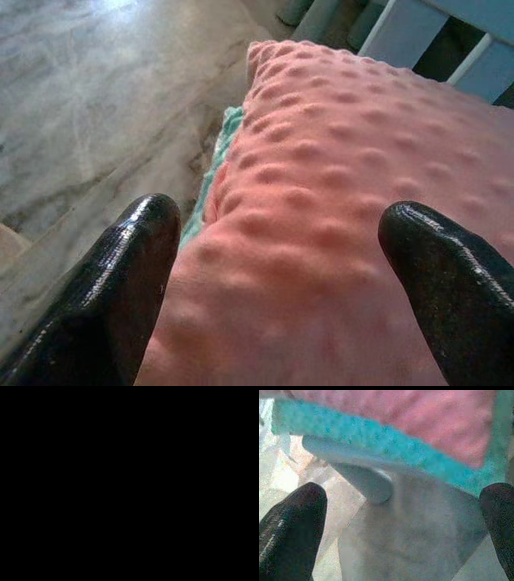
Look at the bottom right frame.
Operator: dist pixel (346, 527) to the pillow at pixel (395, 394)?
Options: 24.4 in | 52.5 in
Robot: 24.4 in
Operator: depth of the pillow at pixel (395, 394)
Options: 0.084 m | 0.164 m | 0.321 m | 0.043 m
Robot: 0.164 m
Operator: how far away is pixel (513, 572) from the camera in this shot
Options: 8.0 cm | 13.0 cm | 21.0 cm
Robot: 8.0 cm
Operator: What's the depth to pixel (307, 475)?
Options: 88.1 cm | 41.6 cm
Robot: 88.1 cm
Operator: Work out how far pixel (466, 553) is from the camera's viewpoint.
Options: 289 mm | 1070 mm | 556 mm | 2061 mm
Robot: 556 mm
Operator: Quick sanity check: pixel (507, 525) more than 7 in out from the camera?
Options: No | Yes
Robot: No
